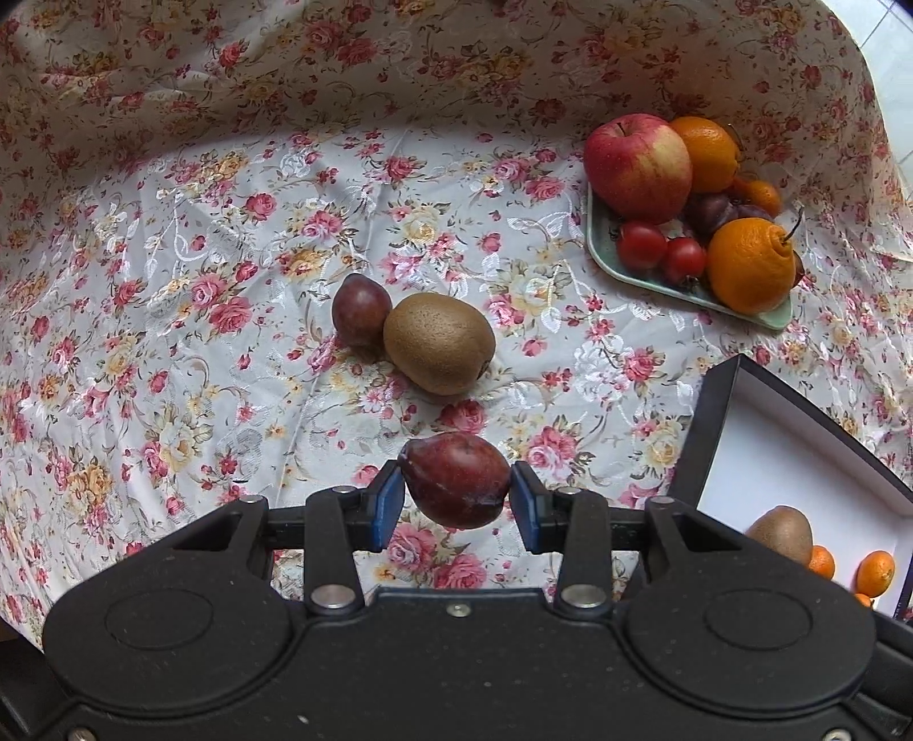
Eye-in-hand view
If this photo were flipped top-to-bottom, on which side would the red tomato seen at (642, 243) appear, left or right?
Right

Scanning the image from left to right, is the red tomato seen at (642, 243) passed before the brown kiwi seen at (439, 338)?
No

